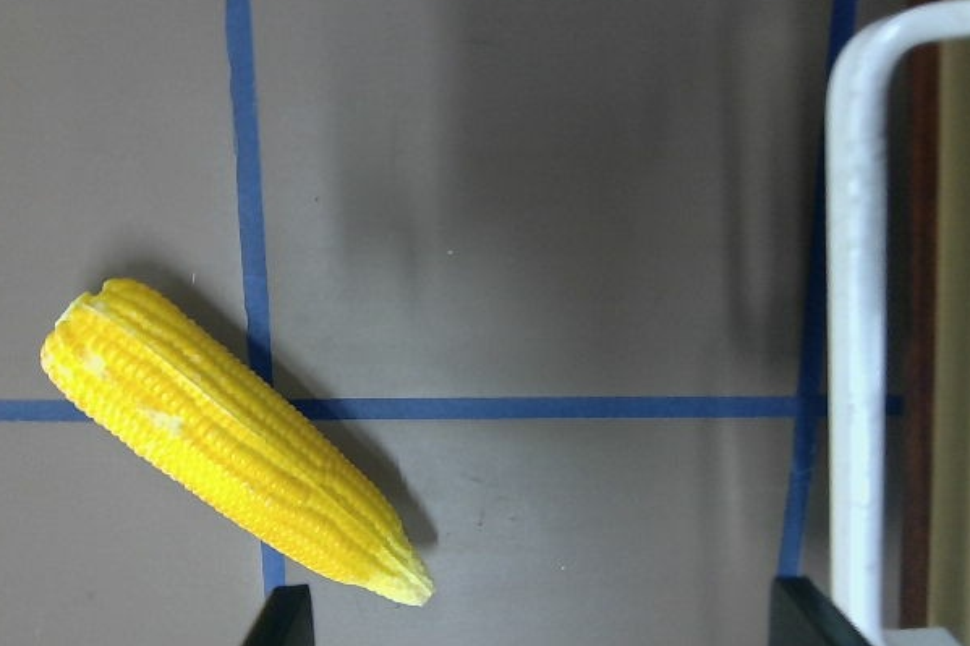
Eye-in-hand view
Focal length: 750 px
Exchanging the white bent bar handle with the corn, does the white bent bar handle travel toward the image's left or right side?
left
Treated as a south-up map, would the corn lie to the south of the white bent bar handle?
no
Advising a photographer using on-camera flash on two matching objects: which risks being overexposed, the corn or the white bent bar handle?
the white bent bar handle
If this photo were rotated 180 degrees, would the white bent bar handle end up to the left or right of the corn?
left
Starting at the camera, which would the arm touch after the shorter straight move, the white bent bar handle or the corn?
the white bent bar handle
